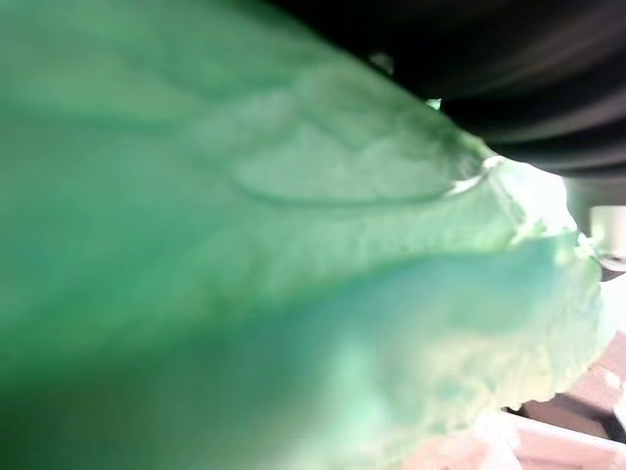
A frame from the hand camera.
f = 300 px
Input: Guess how far the surface at <241, 58> is from the lens.
Output: 6.8 centimeters
Input: How far back from the lens is the surface at <424, 160>?
Output: 8.9 centimeters
Input: Distance, the surface at <97, 82> to the surface at <98, 238>?
Output: 3.1 centimeters
Input: I want to know how far the surface at <568, 176> is from the camera.
Output: 8.1 centimeters
Input: Checking: how far is the surface at <227, 80> from my camera right now?
Output: 6.8 centimeters
